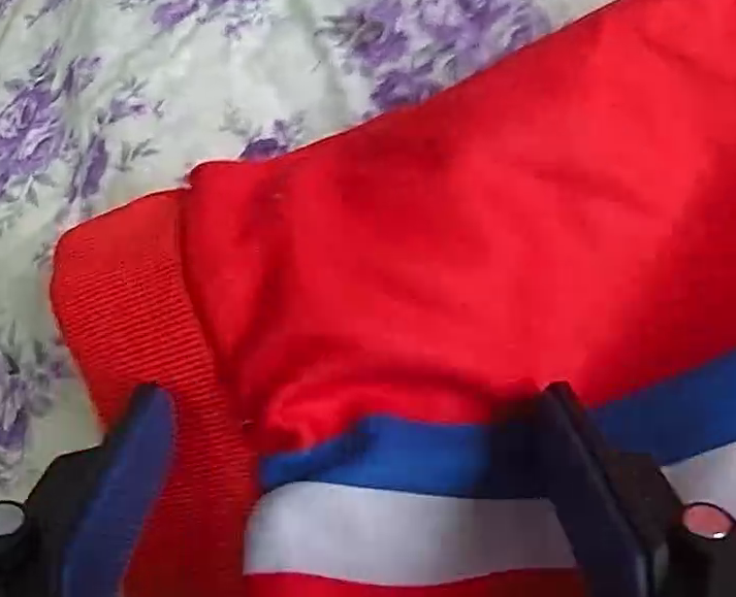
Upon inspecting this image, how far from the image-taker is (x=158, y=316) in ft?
0.39

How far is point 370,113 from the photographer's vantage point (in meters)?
0.17

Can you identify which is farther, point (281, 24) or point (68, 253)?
point (281, 24)

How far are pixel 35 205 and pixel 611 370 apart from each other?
16.8 cm

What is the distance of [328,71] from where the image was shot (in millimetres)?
179

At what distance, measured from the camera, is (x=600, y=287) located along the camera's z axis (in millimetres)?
119

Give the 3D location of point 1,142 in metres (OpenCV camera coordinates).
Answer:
(-0.132, -0.053, 0.196)

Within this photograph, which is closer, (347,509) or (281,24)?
(347,509)

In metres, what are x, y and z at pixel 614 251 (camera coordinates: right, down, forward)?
(0.049, -0.009, 0.120)

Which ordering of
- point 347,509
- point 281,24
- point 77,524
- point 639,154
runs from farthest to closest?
point 281,24
point 639,154
point 347,509
point 77,524

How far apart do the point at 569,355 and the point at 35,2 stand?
0.26 meters

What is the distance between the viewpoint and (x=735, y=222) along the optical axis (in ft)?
0.39

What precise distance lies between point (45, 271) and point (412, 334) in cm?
11.6

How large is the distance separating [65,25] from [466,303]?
0.654 ft

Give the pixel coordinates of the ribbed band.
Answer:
[142,323]

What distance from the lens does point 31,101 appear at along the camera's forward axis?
0.20 meters

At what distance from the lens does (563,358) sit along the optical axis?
116 mm

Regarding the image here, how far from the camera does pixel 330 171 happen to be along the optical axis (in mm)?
124
